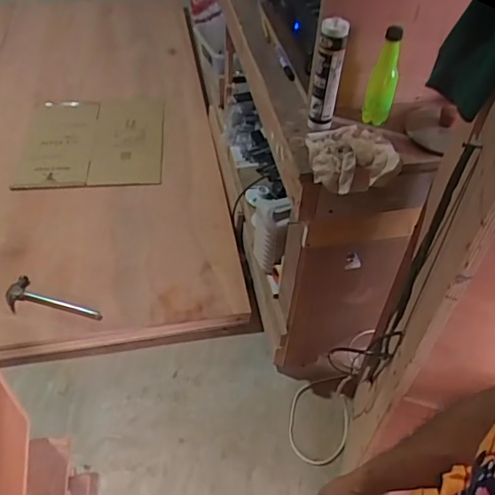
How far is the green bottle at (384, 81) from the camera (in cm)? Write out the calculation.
Edge pixels: (396, 25), (373, 125)
True size ≈ 20.8 cm
Size in pixels = √((396 − 373)² + (125 − 25)²) = 103 px
Focal length ≈ 520 px
Depth = focal length × true size / size in pixels = 520 × 20.8 / 103 = 105.0 cm
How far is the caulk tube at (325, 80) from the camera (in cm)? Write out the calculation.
Edge pixels: (337, 16), (316, 130)
True size ≈ 22.4 cm
Size in pixels = √((337 − 316)² + (130 − 16)²) = 116 px
Depth = focal length × true size / size in pixels = 520 × 22.4 / 116 = 100.4 cm
